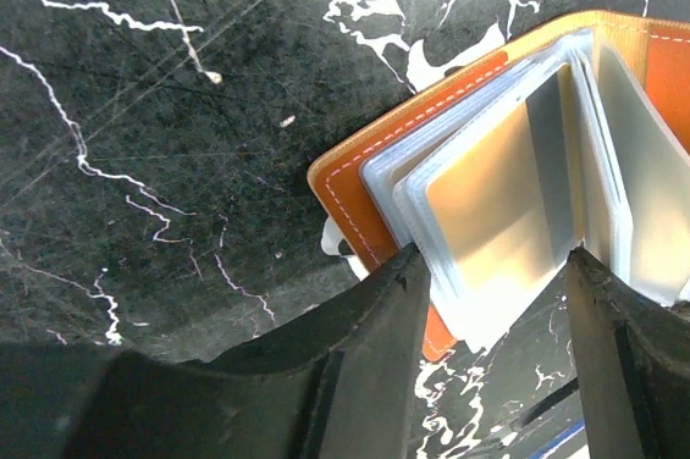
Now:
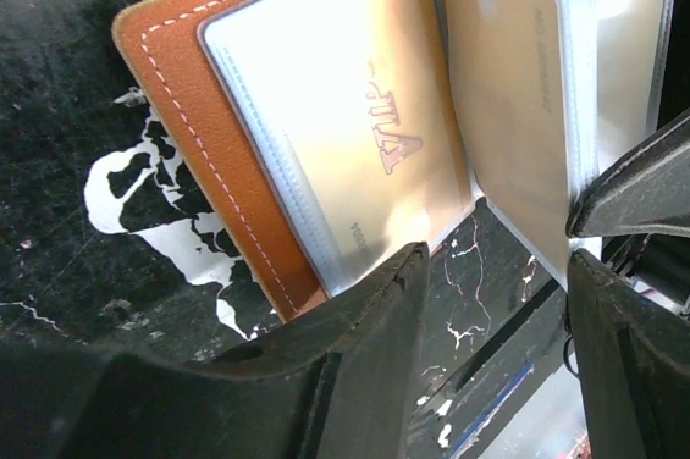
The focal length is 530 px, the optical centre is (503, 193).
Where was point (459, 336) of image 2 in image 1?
[543, 378]
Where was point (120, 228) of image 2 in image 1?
[336, 252]
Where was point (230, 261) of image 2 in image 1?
hidden
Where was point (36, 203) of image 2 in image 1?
[295, 226]
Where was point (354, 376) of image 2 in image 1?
on the gripper
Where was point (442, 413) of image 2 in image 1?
[506, 443]
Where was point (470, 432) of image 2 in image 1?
out of view
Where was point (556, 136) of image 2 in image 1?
moved
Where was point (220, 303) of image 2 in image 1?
hidden
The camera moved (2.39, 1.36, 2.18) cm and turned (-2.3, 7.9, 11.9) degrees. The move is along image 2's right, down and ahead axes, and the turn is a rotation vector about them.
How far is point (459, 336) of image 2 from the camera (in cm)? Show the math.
Match in image 1: (543, 378)
Lens distortion: small
With the camera's turn undone = (543, 378) rotated by (2.3, -7.9, -11.9) degrees = (505, 349)
Shift in x = 505 - 459 = 46 px
Pixels from centre = 505 - 503 = 2 px
Depth = (focal length * move right - pixels from centre * move ahead) / shift = (530 * 2.39 - 2 * 2.18) / 46 = (1266.7 - 4.36) / 46 = 1262.34 / 46 = 27.4 cm
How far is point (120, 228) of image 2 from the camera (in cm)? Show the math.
Match in image 1: (336, 252)
Lens distortion: small
With the camera's turn undone = (336, 252) rotated by (2.3, -7.9, -11.9) degrees = (268, 276)
Shift in x = 268 - 120 = 148 px
Pixels from centre = 268 - 503 = -235 px
Depth = (focal length * move right - pixels from centre * move ahead) / shift = (530 * 2.39 - (-235) * 2.18) / 148 = (1266.7 - (-512.3)) / 148 = 1779 / 148 = 12.0 cm
